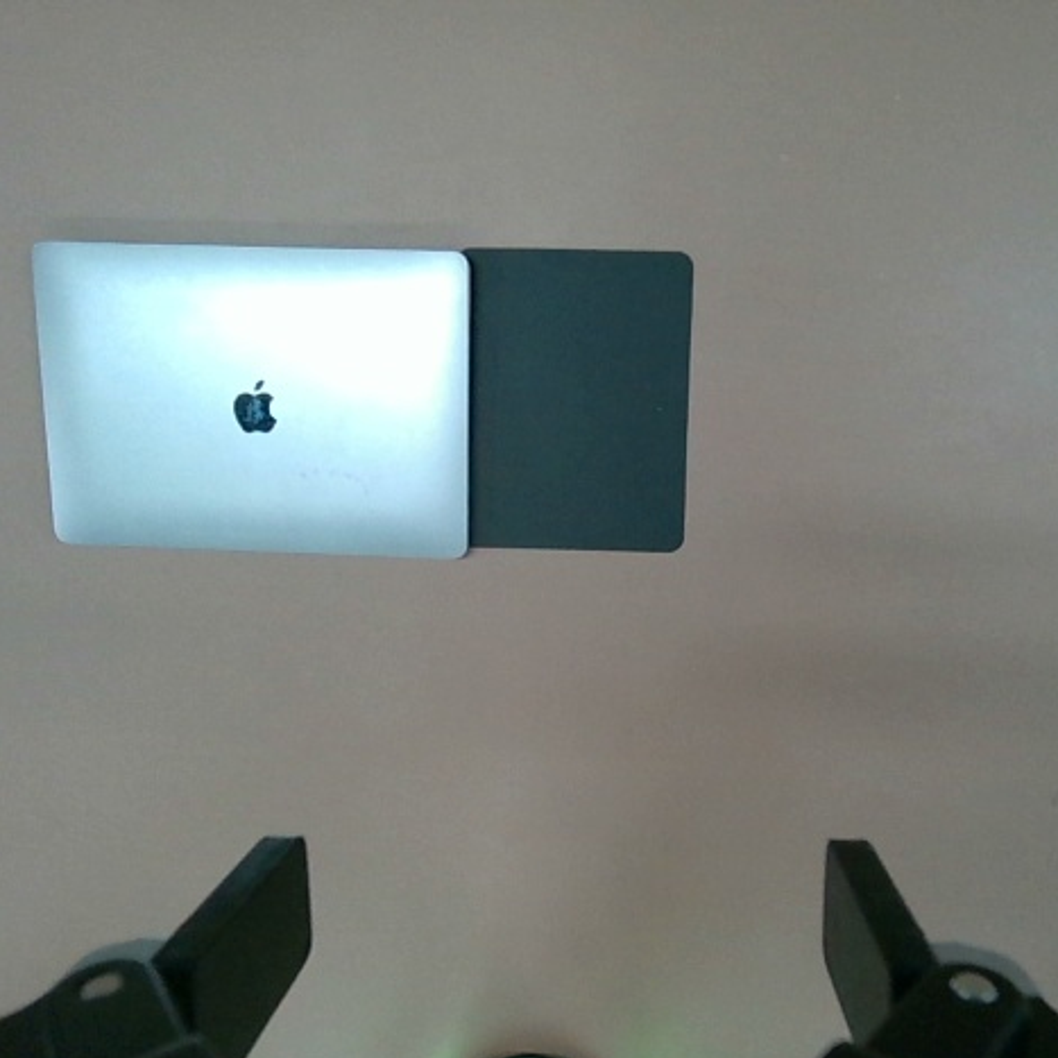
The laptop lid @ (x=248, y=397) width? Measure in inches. It's about 8.3 inches across.
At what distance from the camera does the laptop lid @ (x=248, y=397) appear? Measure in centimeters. Approximately 61.2 centimeters.
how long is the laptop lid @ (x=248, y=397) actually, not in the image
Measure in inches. Roughly 12.0 inches.
